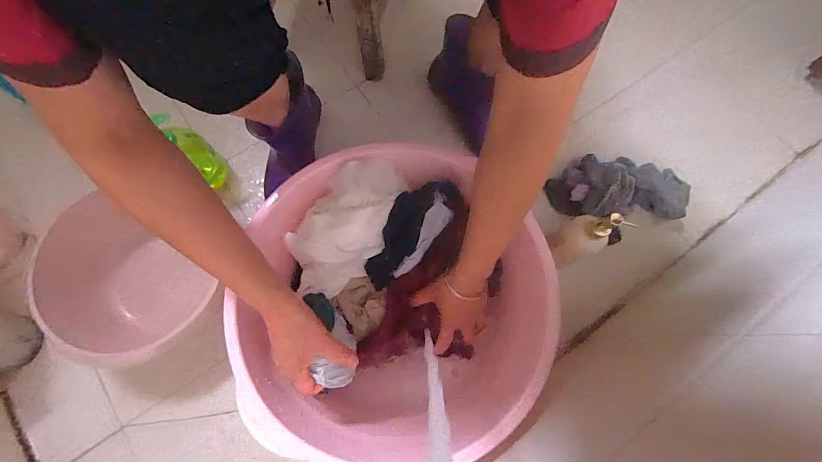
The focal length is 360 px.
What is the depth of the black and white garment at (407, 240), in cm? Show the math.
Endpoints: (453, 182), (370, 281)
True size ≈ 17.8 cm
Size in pixels = √((453 − 370)² + (281 − 182)²) = 129 px
Distance = focal length × true size ÷ size in pixels = 360 × 17.8 ÷ 129 = 49.7 cm
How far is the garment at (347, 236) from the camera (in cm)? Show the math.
Endpoints: (395, 169), (297, 292)
True size ≈ 21.2 cm
Size in pixels = √((395 − 297)² + (292 − 169)²) = 157 px
Distance = focal length × true size ÷ size in pixels = 360 × 21.2 ÷ 157 = 48.6 cm
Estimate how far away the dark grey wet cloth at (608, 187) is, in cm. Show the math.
Endpoints: (544, 184), (690, 188)
True size ≈ 25.0 cm
Size in pixels = √((690 − 544)² + (188 − 184)²) = 146 px
Distance = focal length × true size ÷ size in pixels = 360 × 25.0 ÷ 146 = 61.6 cm
